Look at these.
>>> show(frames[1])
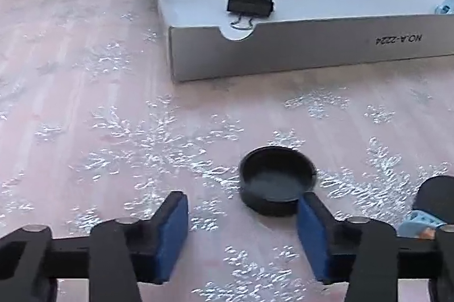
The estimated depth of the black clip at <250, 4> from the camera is 0.315 meters.
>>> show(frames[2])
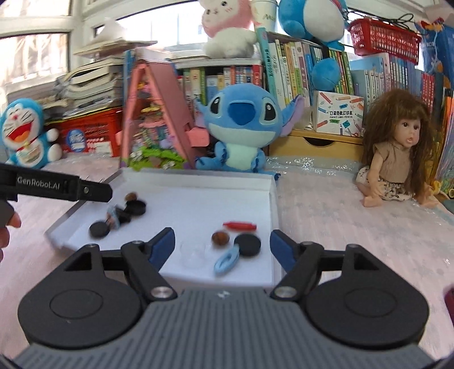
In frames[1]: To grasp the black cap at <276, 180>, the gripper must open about 0.033 meters.
